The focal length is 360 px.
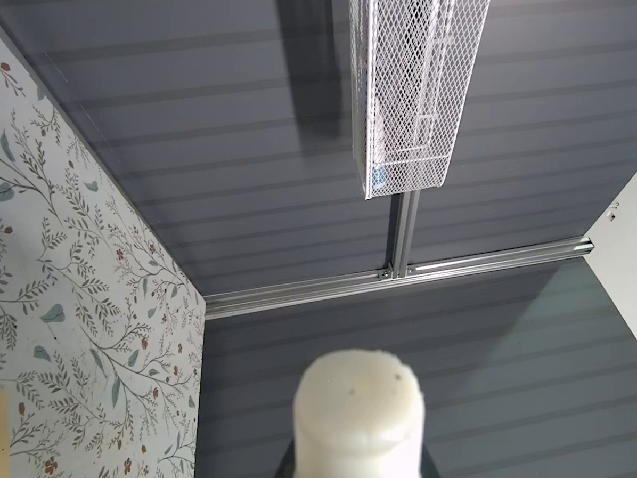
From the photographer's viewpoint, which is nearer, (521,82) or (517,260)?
(521,82)

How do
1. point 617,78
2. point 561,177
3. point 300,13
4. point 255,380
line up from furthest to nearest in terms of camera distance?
1. point 255,380
2. point 561,177
3. point 617,78
4. point 300,13

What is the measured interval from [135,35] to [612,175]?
2.732ft

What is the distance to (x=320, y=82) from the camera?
19.28 inches

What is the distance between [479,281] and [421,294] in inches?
5.72

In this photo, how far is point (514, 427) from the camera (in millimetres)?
642

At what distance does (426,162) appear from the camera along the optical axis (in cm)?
43.3

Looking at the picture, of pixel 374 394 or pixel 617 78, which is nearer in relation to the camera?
pixel 374 394

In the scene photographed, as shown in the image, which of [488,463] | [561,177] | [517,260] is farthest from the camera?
[517,260]

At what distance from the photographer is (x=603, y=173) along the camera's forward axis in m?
0.661

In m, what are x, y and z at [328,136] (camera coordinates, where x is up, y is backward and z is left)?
(0.146, -0.555, -0.019)

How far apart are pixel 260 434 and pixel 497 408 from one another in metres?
0.467

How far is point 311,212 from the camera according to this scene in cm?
67.7

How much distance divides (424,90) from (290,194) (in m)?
0.315

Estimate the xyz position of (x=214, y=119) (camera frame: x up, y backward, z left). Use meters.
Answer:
(0.154, -0.520, 0.140)

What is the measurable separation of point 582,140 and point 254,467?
813mm

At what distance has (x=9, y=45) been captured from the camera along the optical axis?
1.322 ft

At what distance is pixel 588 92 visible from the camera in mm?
519

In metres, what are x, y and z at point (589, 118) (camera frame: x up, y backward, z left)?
(0.186, -0.556, -0.450)

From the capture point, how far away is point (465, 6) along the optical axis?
32.0 cm

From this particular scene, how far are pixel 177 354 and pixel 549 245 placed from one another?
847mm

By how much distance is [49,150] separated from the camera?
430mm

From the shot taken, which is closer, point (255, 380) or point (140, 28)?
point (140, 28)
